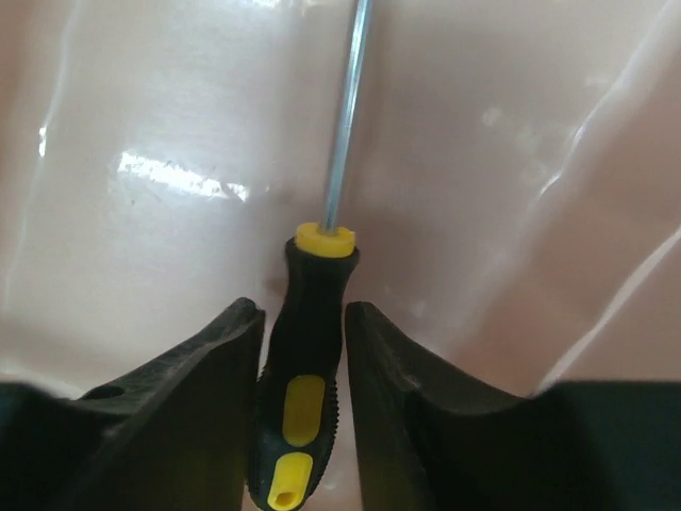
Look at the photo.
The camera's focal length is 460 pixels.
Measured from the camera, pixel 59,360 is 17.1 cm away.
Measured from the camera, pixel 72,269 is 15.6 cm away.
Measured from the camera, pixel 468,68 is 13.4 cm away.
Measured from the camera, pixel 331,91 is 13.5 cm away.
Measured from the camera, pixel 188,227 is 15.2 cm away.
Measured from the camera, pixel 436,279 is 16.1 cm away.
